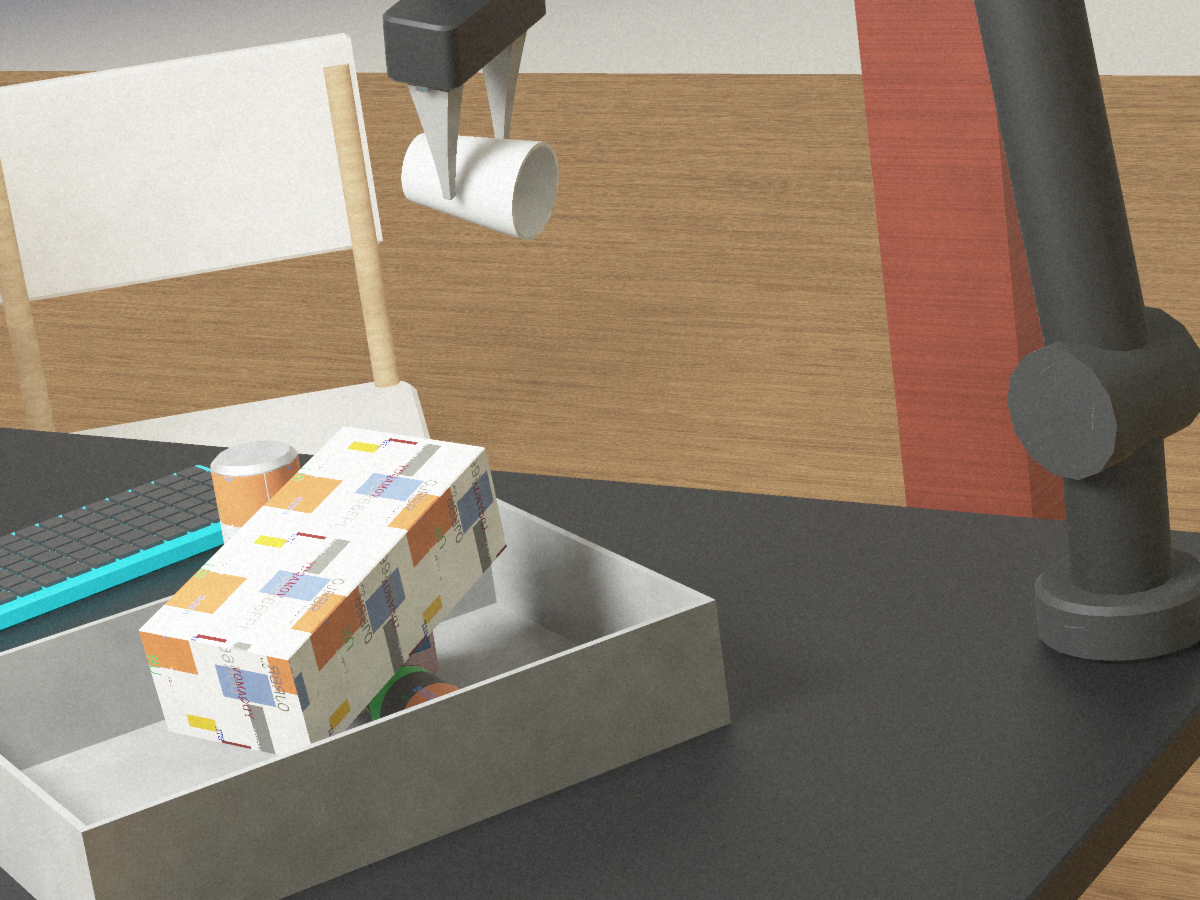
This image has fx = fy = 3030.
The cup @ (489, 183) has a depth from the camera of 2.0 metres.
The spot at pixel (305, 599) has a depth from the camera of 1.6 metres.
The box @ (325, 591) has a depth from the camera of 1.6 metres.
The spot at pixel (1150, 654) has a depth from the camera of 1.7 metres.
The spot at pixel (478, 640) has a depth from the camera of 1.9 metres.
